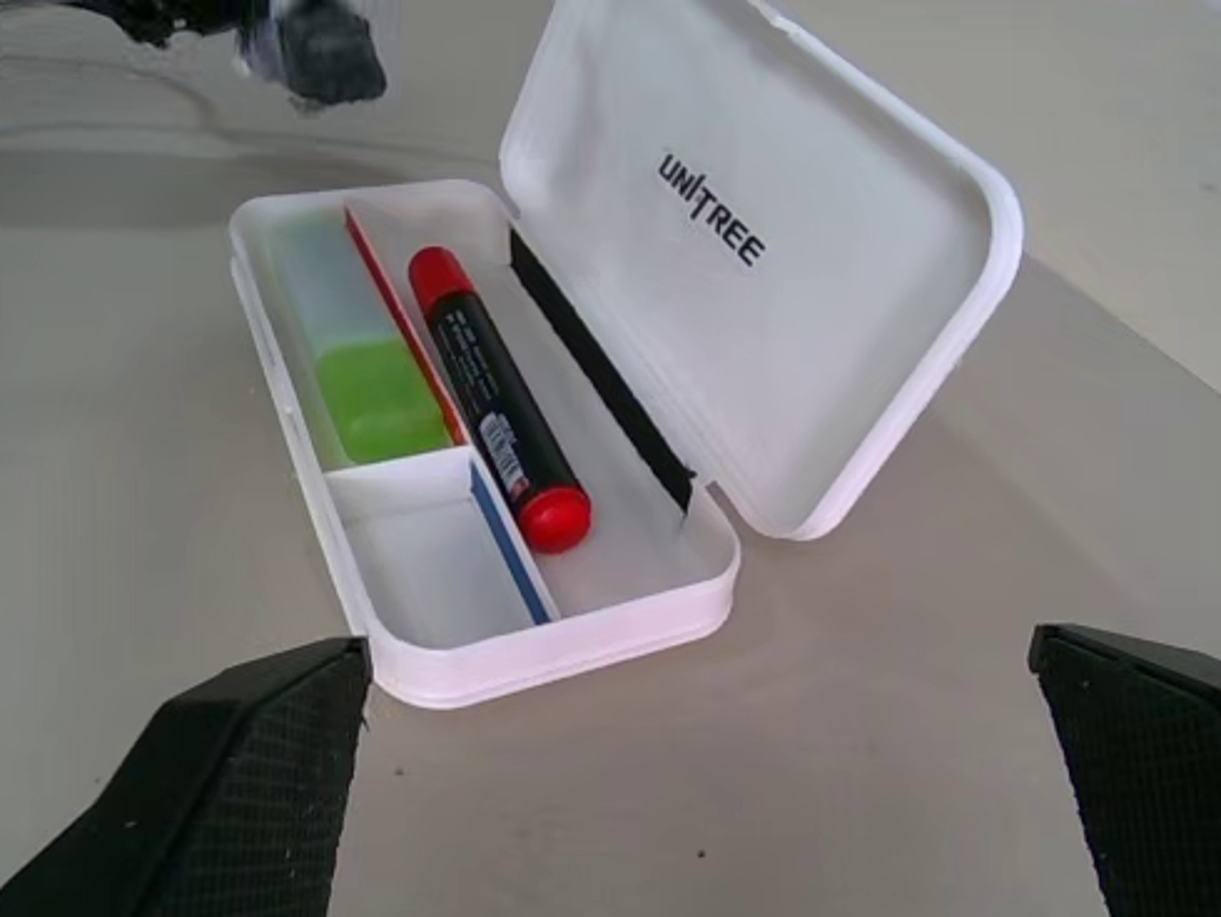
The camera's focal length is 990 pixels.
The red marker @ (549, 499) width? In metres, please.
Approximately 0.017 metres.
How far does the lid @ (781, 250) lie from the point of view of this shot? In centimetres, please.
Approximately 21.9 centimetres.
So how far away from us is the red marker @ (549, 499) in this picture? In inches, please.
Approximately 8.7 inches.
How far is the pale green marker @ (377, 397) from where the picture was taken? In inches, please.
Approximately 9.5 inches.
